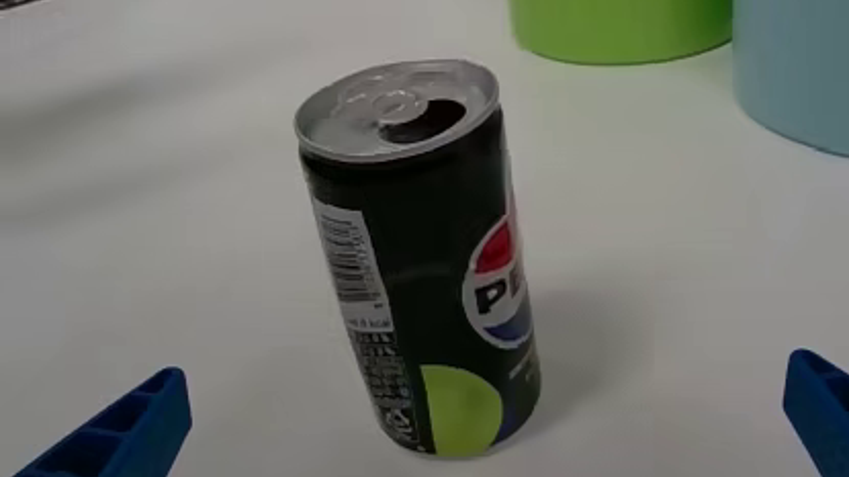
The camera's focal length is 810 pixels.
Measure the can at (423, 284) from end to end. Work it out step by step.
Actual size ≈ 11.1 cm
Opposite edges: (390, 64), (450, 454)
Size in pixels = √((450 - 390)² + (454 - 64)²) = 395 px
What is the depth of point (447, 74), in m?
0.21
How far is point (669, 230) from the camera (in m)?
0.31
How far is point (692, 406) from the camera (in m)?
0.23
